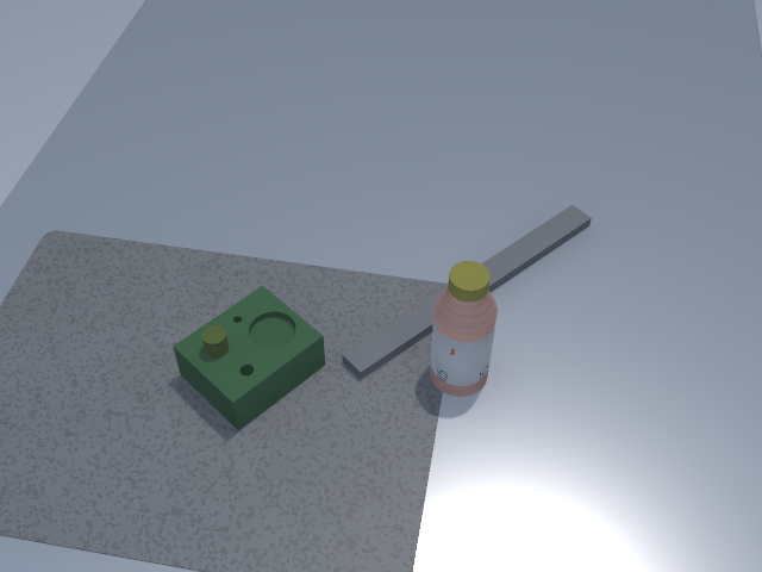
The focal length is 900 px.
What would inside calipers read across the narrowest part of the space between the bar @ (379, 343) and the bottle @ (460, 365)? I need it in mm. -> 23
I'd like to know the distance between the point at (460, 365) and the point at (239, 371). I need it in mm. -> 173
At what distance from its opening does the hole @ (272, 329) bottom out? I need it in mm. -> 7
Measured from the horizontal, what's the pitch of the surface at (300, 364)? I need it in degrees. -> 90
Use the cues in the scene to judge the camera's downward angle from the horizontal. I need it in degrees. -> 48
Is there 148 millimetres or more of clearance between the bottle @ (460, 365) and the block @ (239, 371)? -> no
